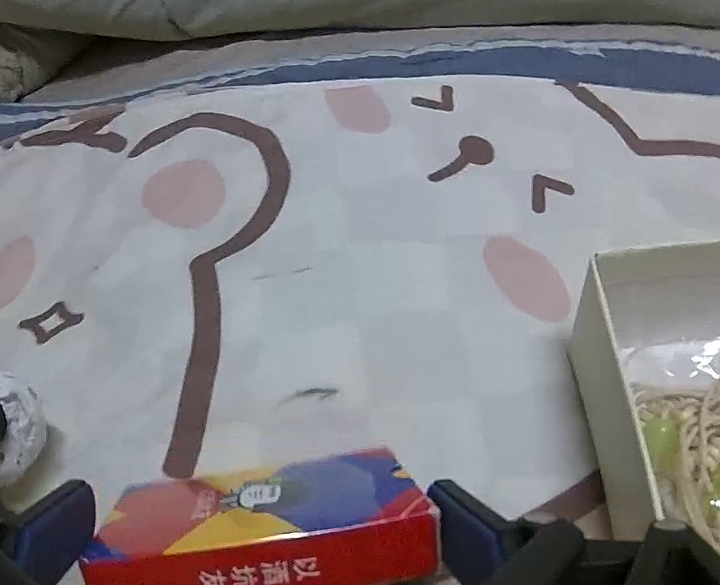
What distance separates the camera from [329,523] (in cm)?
11.9

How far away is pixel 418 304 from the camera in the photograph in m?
0.245

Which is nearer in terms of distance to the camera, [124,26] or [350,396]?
[350,396]

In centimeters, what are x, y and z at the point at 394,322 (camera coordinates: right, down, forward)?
(1.4, 1.2, 23.9)

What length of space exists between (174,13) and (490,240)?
0.355 metres

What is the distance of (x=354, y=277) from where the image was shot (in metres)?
0.254

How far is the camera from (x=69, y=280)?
0.892 feet

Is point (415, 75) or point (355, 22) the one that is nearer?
point (415, 75)

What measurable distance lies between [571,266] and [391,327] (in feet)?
0.288

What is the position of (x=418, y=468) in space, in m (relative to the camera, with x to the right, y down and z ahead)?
(0.021, 0.059, 0.198)

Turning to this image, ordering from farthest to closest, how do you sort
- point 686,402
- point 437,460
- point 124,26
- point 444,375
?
1. point 124,26
2. point 444,375
3. point 437,460
4. point 686,402

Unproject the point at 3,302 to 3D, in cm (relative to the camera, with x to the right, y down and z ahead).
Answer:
(-18.1, 0.3, 26.7)

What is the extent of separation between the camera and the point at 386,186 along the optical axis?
0.285m

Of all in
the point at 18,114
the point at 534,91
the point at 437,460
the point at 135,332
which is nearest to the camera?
the point at 437,460

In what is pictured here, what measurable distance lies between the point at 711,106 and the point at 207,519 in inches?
15.19

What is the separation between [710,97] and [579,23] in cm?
17.2

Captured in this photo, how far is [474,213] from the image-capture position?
0.274 metres

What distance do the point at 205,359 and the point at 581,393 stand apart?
14.8 centimetres

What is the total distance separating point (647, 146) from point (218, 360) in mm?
256

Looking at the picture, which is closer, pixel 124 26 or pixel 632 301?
pixel 632 301

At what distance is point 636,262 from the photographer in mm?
198

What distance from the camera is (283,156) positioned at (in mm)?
299

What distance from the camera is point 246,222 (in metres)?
0.278
